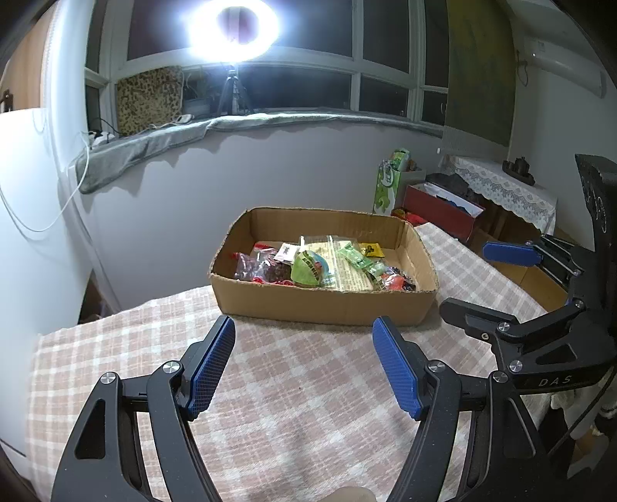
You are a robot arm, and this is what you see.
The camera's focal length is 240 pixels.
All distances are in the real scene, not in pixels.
Between pixel (453,95) and pixel (225,305), what's the distance? Around 127.9 cm.
Which would the camera see as farther away: pixel (453,95) or pixel (290,108)? That's pixel (290,108).
At what distance from the camera does pixel (328,92) appear? 133.3 cm from the camera.
how far away is pixel (340,228) from the camera in this shot Pixel (340,228) sits about 37.4 cm away.
What's the distance to pixel (260,419) from the camera position? 17.6 cm, roughly.
